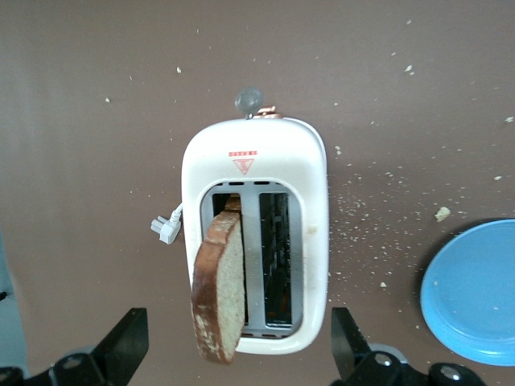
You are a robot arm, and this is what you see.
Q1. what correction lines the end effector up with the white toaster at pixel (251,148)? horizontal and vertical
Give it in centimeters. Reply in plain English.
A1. Shift 0.3cm right and 9.3cm up.

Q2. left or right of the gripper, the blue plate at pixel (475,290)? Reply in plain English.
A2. right

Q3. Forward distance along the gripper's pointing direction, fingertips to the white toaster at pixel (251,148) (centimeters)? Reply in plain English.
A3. Something like 9.8cm.

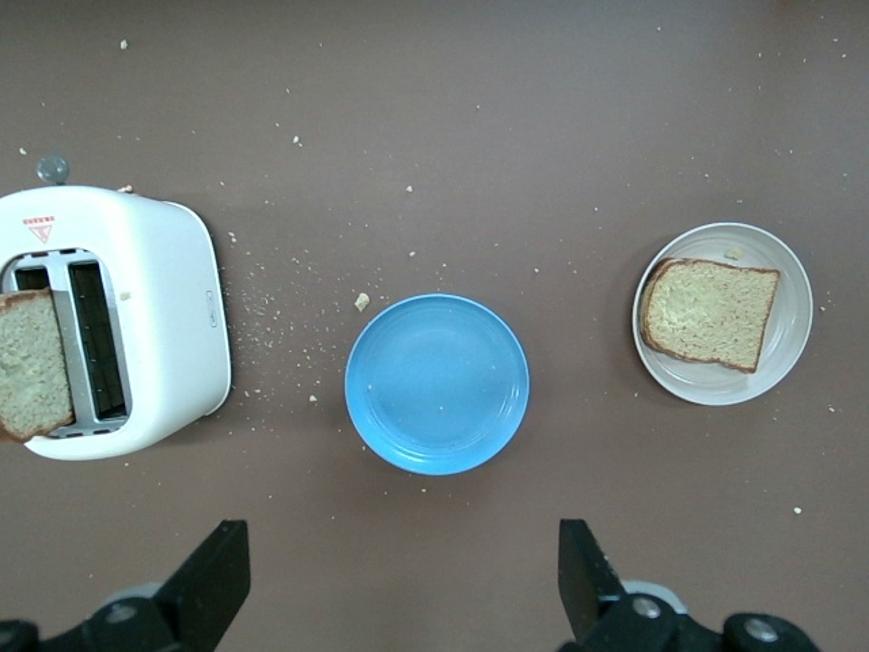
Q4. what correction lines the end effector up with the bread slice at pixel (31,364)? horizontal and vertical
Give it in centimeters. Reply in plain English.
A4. Shift 29.4cm left and 1.8cm up.

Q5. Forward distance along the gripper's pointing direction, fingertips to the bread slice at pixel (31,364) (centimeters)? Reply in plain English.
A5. Something like 22.7cm.

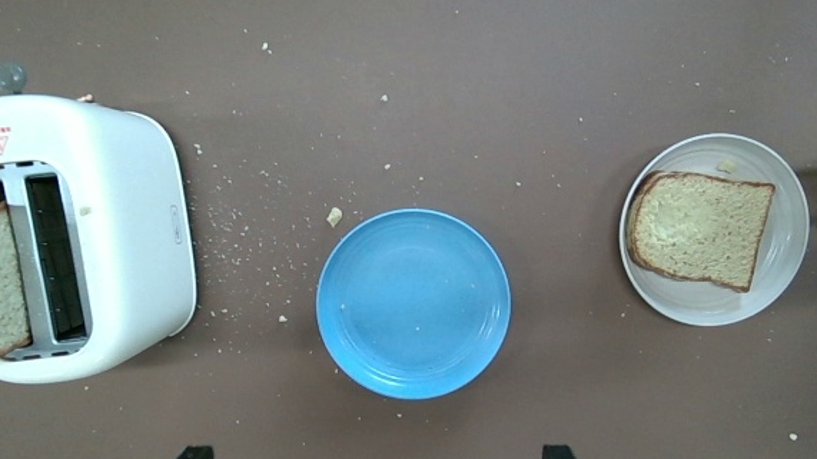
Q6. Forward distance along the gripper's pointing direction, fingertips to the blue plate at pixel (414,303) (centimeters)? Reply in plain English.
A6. Something like 42.0cm.

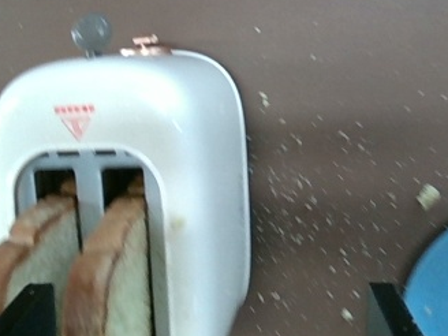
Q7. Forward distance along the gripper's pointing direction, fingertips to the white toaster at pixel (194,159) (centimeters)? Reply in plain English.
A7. Something like 13.5cm.

